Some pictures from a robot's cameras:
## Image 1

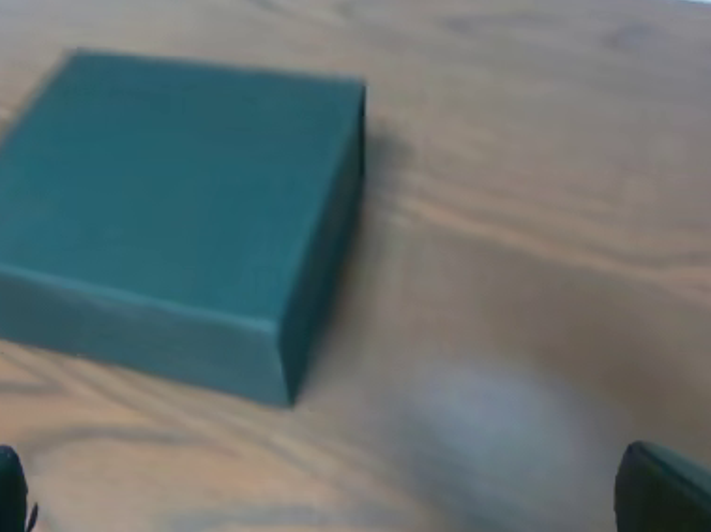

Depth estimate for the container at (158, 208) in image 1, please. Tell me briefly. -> It's about 30.4 centimetres away.
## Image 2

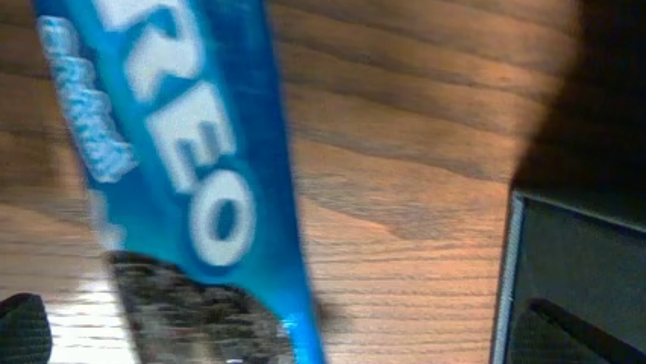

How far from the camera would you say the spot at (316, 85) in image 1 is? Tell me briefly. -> Around 36.3 centimetres.
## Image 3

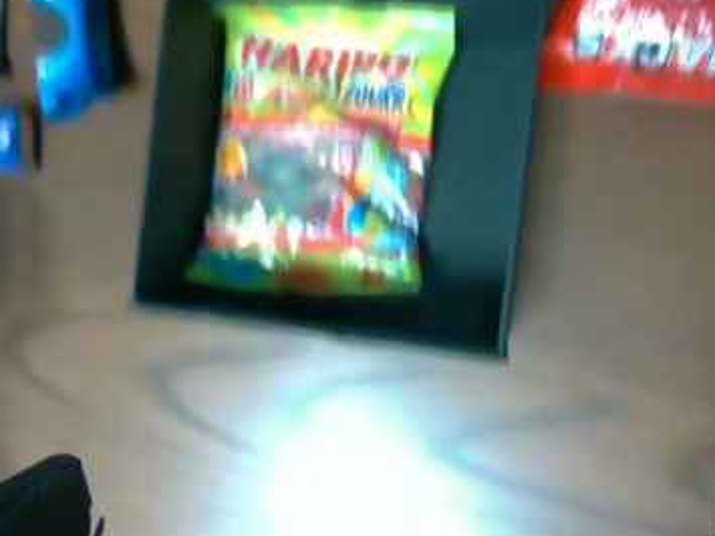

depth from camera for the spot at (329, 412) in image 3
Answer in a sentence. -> The camera is 41.1 centimetres from the spot at (329, 412) in image 3.
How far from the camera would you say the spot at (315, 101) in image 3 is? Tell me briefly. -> About 38.1 centimetres.
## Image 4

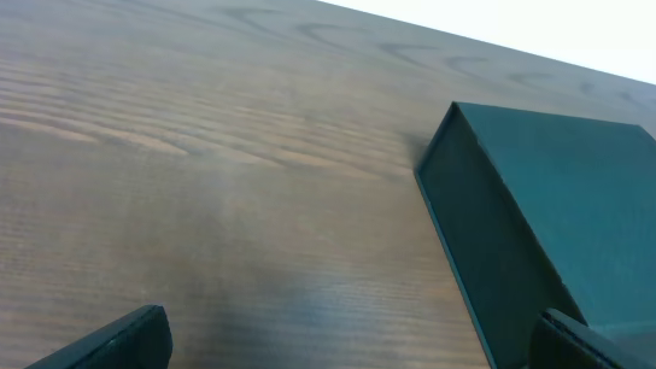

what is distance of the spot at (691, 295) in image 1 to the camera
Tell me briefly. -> Approximately 37.2 centimetres.
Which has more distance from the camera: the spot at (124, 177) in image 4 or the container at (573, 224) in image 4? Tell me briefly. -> That would be the spot at (124, 177) in image 4.
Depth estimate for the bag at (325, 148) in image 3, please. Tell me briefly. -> I'd say 38.2 centimetres.
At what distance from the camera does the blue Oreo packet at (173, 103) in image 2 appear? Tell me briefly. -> 8.5 centimetres or so.
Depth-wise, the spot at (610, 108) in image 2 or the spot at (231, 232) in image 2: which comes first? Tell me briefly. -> Pretty sure it's the spot at (231, 232) in image 2.
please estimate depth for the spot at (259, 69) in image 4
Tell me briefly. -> 40.8 centimetres, roughly.
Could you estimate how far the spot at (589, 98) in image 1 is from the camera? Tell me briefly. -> 48.6 centimetres or so.
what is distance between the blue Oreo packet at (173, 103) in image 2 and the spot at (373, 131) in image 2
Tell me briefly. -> 7.0 centimetres
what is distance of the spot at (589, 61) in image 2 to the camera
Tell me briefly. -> Looks like 16.0 centimetres.
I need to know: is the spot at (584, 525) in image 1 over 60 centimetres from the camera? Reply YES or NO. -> NO.
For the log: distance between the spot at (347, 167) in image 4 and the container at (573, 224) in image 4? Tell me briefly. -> Close to 17.6 centimetres.
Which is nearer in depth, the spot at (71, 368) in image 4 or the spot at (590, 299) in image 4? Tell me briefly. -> The spot at (71, 368) in image 4.
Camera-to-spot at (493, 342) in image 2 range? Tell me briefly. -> About 17.1 centimetres from the camera.
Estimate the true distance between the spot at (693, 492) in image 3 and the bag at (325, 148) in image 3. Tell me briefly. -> About 29.1 centimetres, straight-line.
